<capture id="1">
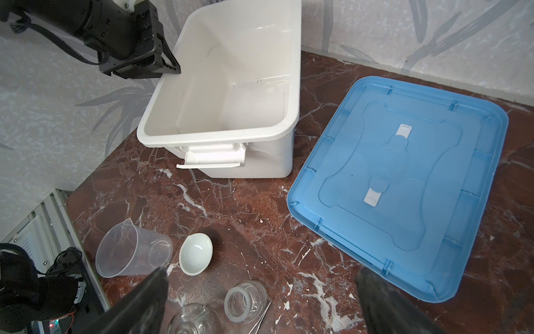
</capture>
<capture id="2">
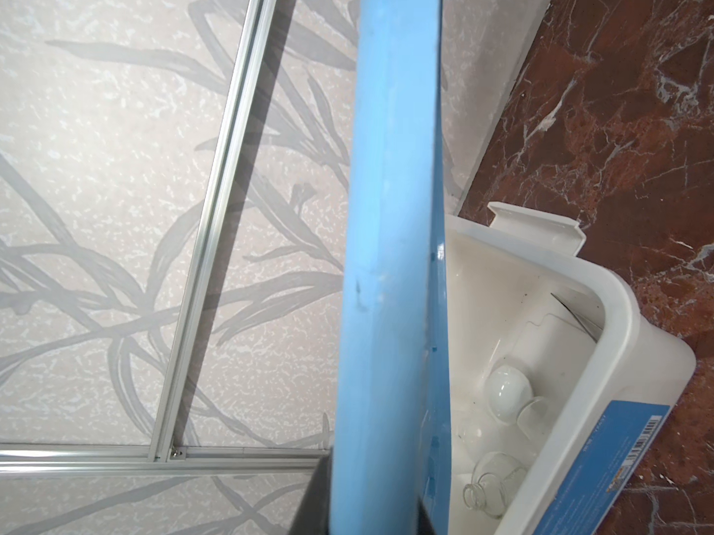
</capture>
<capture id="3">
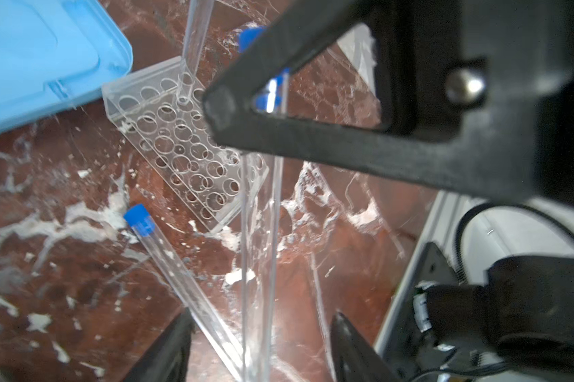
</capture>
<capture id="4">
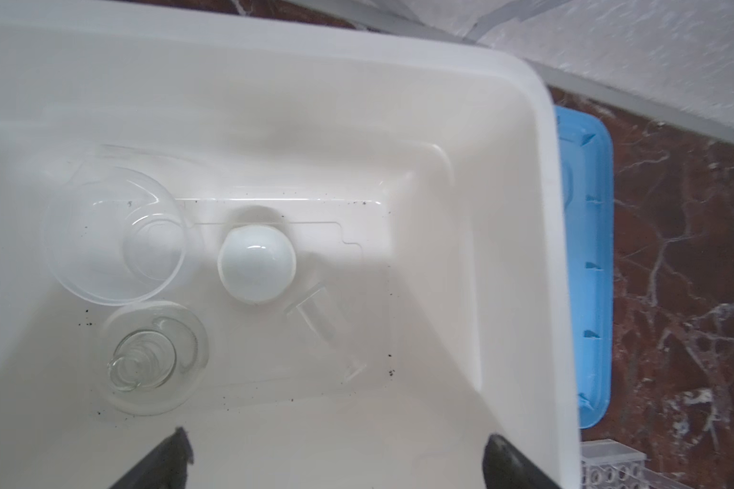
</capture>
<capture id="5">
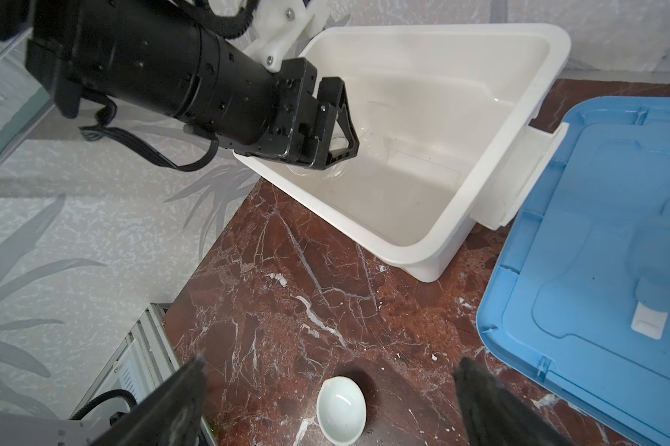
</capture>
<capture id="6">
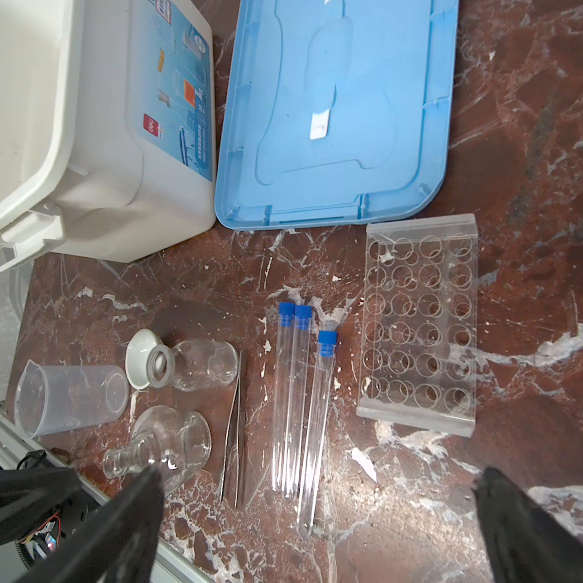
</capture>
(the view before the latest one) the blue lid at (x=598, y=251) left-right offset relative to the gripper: right by 29.2 centimeters
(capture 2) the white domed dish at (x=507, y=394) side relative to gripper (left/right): right
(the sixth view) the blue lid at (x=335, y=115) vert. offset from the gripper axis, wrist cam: up by 8.9 centimeters
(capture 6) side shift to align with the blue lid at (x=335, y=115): right by 2.4 centimeters
